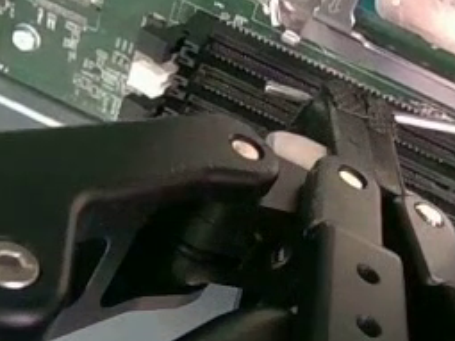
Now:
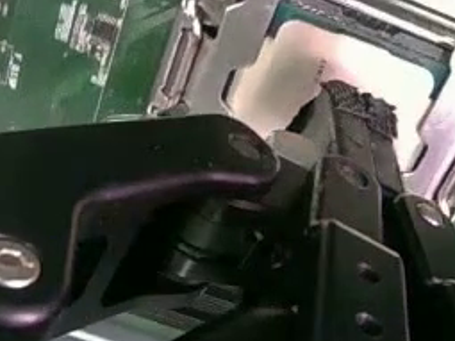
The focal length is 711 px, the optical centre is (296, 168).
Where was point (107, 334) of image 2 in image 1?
hidden
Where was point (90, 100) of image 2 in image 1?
out of view
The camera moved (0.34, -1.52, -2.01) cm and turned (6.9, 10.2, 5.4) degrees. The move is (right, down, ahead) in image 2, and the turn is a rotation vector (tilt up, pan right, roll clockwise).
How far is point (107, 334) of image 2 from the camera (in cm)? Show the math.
Same point in image 1: hidden, so can't triangulate
Estimated depth ≈ 20.7 cm
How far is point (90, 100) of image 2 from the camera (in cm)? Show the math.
Same point in image 1: out of view, so can't triangulate
Estimated depth ≈ 17.9 cm
